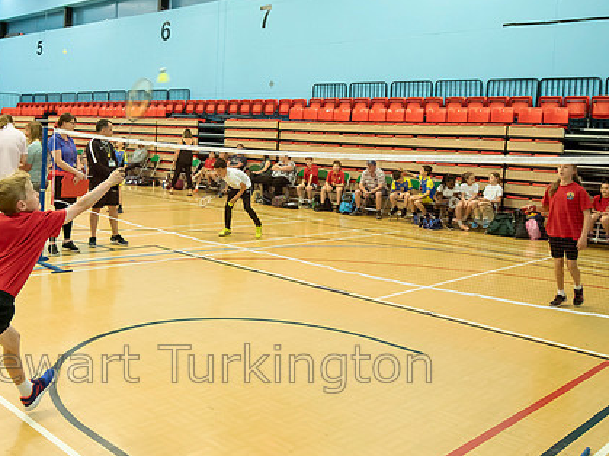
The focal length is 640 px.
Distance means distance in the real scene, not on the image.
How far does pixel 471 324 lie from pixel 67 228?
6.82m

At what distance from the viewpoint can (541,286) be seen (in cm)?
1056

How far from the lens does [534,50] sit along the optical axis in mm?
18552

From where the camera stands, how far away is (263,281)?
371 inches

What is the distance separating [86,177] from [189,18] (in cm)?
1925

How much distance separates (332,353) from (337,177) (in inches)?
519

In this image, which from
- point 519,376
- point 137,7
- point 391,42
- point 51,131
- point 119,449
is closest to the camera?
point 119,449

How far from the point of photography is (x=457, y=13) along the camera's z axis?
19779 mm

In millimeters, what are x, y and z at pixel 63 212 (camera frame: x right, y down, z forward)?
(-1480, -93, 3749)

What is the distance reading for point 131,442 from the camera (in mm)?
4179

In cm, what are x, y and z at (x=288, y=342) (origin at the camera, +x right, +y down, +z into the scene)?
(-19, 117, 666)

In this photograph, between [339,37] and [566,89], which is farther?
[339,37]

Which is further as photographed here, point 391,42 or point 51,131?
point 391,42

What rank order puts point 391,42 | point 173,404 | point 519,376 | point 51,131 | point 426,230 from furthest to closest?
point 391,42 → point 426,230 → point 51,131 → point 519,376 → point 173,404

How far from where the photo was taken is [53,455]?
12.7 ft

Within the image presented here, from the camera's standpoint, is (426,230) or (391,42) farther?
(391,42)

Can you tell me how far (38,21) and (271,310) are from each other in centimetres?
3443

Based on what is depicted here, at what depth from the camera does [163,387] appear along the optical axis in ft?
16.9

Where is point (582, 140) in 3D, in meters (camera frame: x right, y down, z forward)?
(6.55, -2.15, 17.01)

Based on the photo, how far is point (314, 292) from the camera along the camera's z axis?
8.91m

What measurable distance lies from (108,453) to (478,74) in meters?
17.7

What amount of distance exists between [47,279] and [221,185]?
1350cm

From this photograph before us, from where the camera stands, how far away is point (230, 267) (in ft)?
33.5
